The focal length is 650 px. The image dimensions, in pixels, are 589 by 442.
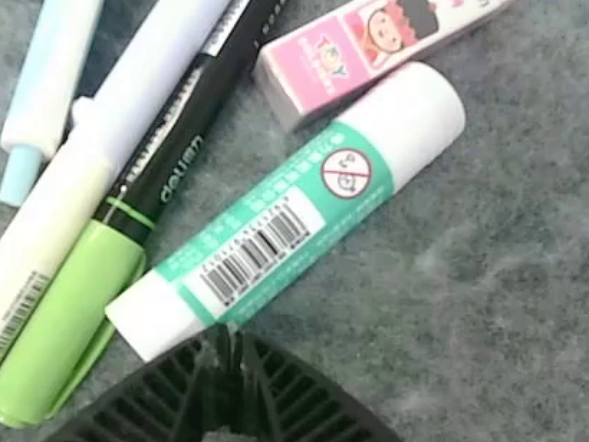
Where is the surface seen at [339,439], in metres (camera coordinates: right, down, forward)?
(0.007, 0.032, 0.095)

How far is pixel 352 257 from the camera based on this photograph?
14.2 centimetres

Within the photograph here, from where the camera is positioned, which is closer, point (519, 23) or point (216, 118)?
point (216, 118)

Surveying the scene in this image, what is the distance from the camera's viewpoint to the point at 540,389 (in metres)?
0.15

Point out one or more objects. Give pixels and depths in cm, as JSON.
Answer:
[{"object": "pink eraser", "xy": [391, 29], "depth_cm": 13.7}, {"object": "glue stick", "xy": [290, 215], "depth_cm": 12.5}]

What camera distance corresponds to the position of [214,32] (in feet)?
0.45

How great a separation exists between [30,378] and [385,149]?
3.18 inches

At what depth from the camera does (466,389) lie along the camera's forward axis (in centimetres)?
14.4

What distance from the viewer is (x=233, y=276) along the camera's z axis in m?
0.12

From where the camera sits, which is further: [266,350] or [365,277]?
[365,277]

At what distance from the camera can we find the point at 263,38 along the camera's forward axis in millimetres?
140

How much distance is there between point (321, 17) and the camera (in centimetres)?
13.3

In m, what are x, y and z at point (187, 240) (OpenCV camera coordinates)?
(-0.023, 0.004, 0.136)

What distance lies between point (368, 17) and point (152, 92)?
0.153 ft

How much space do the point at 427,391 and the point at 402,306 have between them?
0.76 inches

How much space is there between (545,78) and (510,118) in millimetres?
13

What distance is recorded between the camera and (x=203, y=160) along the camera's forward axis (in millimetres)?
138
